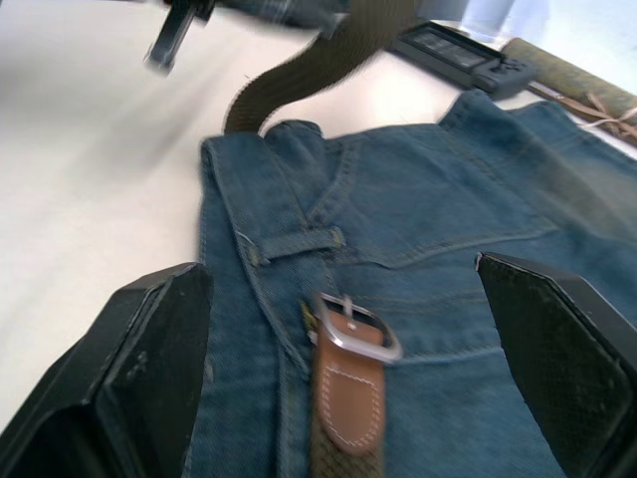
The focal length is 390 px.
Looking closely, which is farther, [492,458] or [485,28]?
[485,28]

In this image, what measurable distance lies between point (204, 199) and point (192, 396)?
165 millimetres

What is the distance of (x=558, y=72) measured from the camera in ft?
1.644

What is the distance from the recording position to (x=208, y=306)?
3.84 inches

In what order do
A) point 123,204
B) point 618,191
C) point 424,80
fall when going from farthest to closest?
point 424,80, point 618,191, point 123,204

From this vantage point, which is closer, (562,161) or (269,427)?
(269,427)

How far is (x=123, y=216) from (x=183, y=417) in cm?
17.8

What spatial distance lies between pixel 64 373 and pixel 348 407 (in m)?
0.117

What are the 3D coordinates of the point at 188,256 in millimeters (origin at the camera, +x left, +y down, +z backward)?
(70, 12, -212)

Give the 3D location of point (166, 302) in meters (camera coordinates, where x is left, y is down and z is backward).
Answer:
(0.028, 0.012, -0.071)

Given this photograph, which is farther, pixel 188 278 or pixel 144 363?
pixel 188 278

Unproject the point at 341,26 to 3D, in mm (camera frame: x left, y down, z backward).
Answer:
(-13, -110, -205)

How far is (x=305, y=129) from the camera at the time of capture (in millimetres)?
299

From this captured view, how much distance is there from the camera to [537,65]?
513 mm

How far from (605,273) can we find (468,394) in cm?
15.5

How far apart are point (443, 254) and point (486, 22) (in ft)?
1.998

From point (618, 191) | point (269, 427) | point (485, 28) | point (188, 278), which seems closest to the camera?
point (188, 278)

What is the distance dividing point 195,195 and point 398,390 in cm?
16.4

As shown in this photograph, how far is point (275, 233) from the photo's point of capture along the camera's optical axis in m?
0.219

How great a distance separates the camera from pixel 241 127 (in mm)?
283

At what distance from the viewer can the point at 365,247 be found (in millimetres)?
232

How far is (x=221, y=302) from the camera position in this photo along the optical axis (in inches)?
7.41

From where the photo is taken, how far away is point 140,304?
6.9cm
